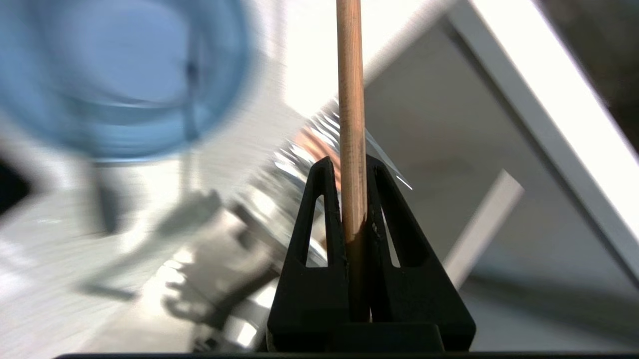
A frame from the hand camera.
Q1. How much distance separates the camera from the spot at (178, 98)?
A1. 27.3 centimetres.

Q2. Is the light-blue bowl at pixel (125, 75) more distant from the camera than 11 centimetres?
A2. Yes.

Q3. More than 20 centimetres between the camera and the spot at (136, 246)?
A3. Yes.

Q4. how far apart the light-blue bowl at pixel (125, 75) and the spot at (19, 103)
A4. 7.3 centimetres.

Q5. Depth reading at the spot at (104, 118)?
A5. 25.5 centimetres.

